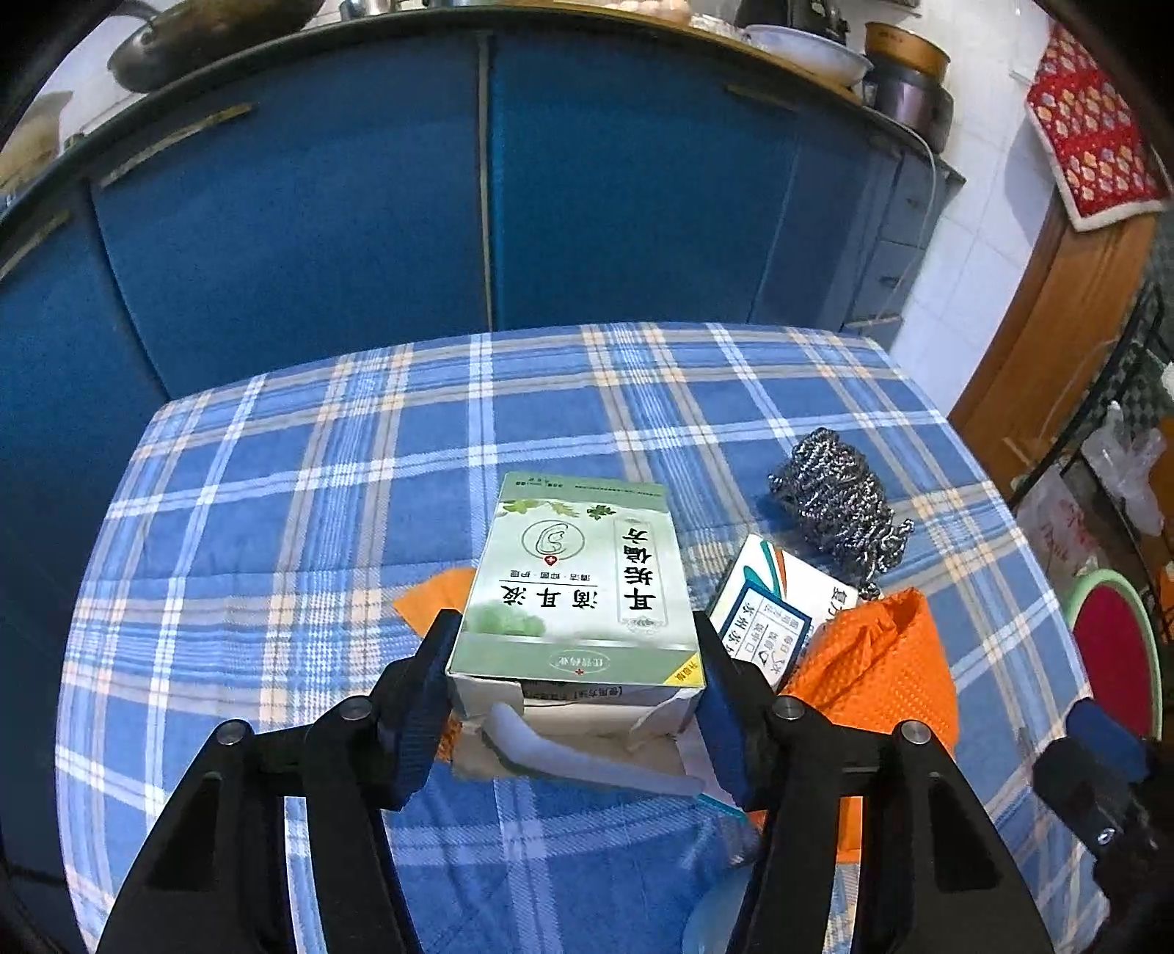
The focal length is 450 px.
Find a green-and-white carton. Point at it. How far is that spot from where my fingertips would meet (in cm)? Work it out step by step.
Where the fingertips would meet: pixel (575, 620), depth ≈ 13.1 cm
Green-and-white carton: pixel (577, 610), depth ≈ 10.5 cm
Forward = object depth − fingertip depth = 10.5 − 13.1 = -2.6 cm
Right of the fingertips ≈ 0.0 cm
Down from the fingertips ≈ -0.9 cm
Distance = √(forward² + right² + down²) = √((-2.6)² + 0.0² + (-0.9)²) = 2.8 cm
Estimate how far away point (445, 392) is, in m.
0.22
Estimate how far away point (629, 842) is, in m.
0.11
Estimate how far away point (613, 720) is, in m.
0.10
